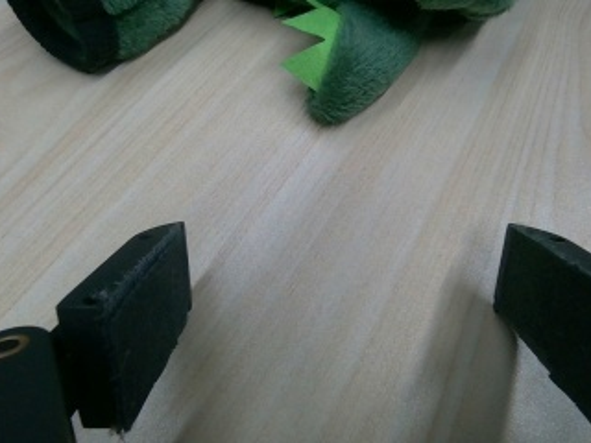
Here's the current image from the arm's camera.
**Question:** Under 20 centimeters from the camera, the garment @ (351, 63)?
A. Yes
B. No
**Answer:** A

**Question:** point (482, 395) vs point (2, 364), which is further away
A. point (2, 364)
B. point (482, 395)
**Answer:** B

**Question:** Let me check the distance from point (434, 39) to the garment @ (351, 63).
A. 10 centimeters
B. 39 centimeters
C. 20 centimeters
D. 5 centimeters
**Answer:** D

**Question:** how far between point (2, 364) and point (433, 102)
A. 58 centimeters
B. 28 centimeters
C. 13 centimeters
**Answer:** C

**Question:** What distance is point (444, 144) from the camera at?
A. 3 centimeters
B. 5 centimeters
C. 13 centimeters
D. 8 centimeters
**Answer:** C

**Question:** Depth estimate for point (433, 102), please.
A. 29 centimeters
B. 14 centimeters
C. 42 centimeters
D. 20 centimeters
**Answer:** B

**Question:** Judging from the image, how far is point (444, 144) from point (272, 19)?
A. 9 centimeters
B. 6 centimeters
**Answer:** A

